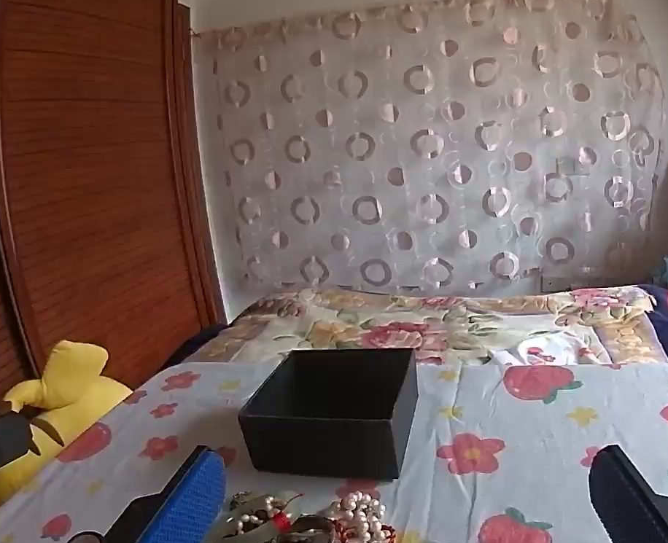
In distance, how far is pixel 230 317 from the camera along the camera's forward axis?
259.4 cm

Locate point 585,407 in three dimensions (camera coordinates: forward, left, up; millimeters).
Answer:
(356, -232, -124)

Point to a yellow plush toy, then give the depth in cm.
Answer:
(59,396), 69.3 cm

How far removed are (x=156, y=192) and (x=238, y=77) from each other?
123.7cm

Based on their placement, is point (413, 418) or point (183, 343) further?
point (183, 343)

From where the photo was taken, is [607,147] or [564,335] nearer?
[564,335]

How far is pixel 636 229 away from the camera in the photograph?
1837mm

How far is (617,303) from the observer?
1.18 meters

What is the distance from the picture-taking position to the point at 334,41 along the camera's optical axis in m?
2.08

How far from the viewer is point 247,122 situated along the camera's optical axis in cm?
230.1

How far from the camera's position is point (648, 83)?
1655mm

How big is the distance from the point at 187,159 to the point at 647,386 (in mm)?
1444

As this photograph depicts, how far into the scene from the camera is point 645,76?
165.1 cm

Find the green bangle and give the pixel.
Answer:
[238, 535]

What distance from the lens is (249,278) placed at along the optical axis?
2.52 m

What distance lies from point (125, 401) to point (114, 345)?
2.140ft

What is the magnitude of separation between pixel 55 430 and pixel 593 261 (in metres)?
2.23

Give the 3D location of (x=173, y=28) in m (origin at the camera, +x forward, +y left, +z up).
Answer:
(1.302, 0.573, 0.833)

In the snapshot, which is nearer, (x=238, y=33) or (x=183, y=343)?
(x=183, y=343)
